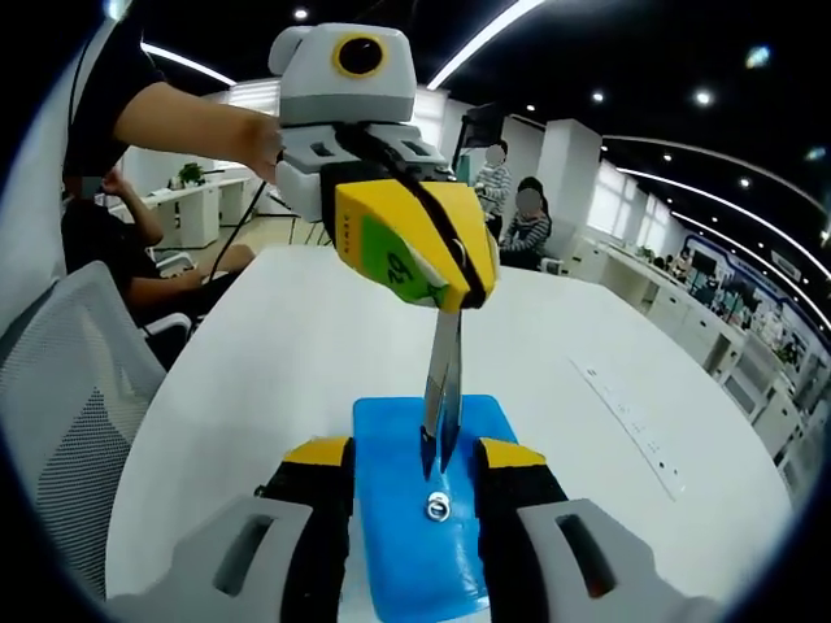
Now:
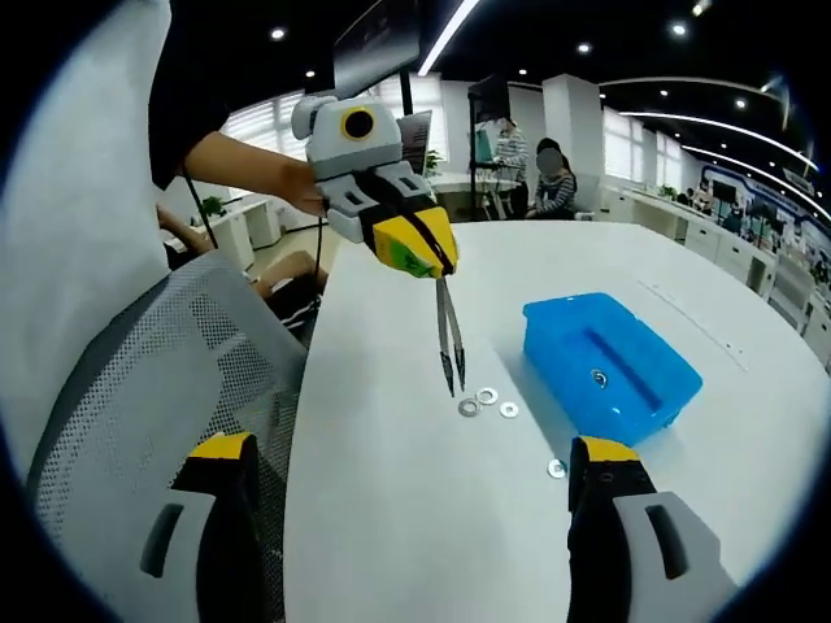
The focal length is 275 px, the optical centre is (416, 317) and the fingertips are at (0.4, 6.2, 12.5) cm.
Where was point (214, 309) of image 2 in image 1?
[69, 337]
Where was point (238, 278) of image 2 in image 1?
[109, 294]
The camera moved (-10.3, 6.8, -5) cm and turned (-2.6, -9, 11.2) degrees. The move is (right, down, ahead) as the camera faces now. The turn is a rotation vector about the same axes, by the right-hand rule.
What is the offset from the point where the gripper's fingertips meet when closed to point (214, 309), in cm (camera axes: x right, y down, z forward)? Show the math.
In image 1: (69, 337)
Lens distortion: too large to triangulate
Depth: about 20.7 cm
Right of the camera: about -18.8 cm
Down from the camera: about -0.7 cm
Offset = (right, down, depth) - fingertips = (-18.8, -0.7, 20.7) - (0.4, 6.2, 12.5) = (-19.2, -6.9, 8.2) cm
Between the fingers? no
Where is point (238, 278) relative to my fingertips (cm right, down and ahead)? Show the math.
In image 1: (109, 294)
Lens distortion: too large to triangulate
Depth: about 23.9 cm
Right of the camera: about -18.4 cm
Down from the camera: about -4.0 cm
Offset = (right, down, depth) - fingertips = (-18.4, -4.0, 23.9) - (0.4, 6.2, 12.5) = (-18.8, -10.2, 11.4) cm
Between the fingers? no
